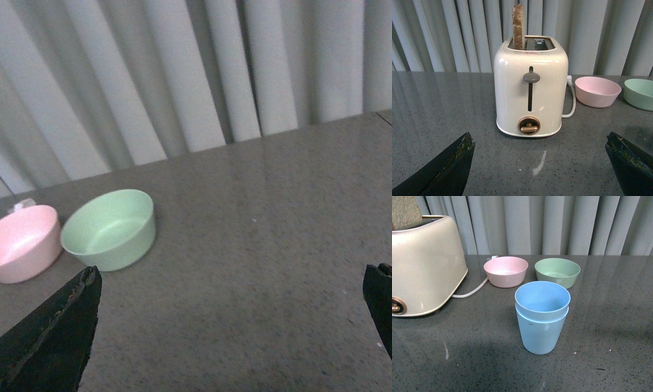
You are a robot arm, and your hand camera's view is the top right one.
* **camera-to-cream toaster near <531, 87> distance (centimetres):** 25
